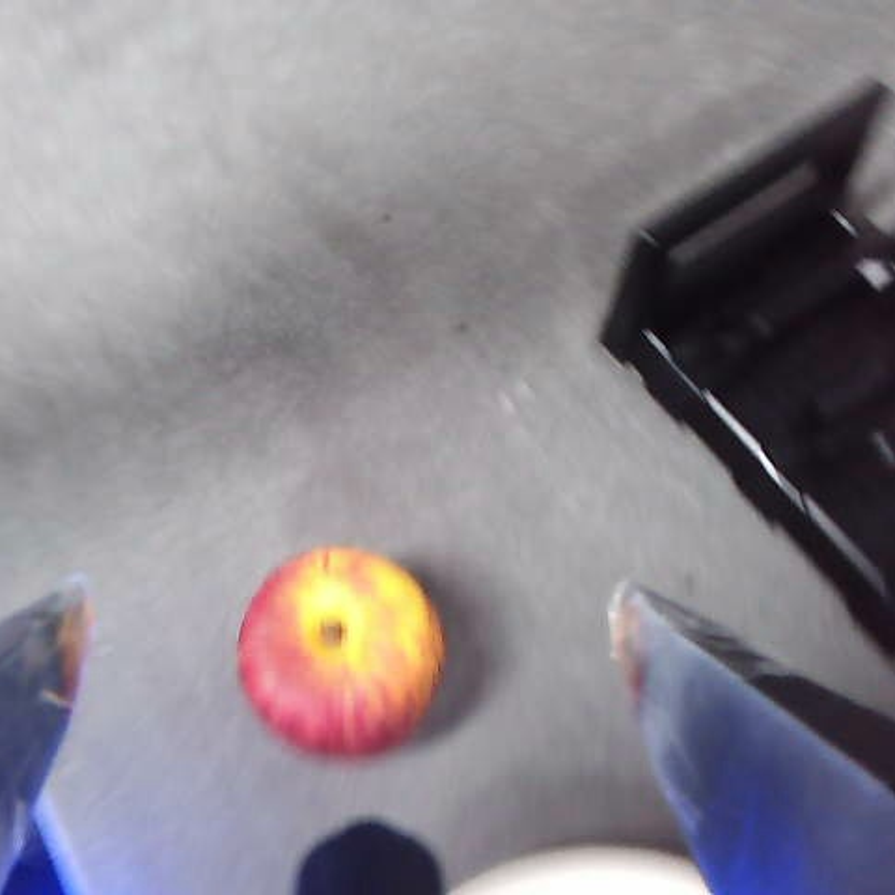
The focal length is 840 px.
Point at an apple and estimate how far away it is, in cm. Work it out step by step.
Pixel: (342, 649)
Edges: (301, 747), (380, 556)
Size in pixels = sqrt((380 - 301)^2 + (747 - 556)^2) = 207 px
Real size: about 6.6 cm
Depth = focal length * real size / size in pixels = 840 * 6.6 / 207 = 26.8 cm
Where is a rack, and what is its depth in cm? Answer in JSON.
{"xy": [791, 355], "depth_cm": 34.1}
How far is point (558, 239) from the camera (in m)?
0.402
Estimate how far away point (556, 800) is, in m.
0.305
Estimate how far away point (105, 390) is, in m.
0.394
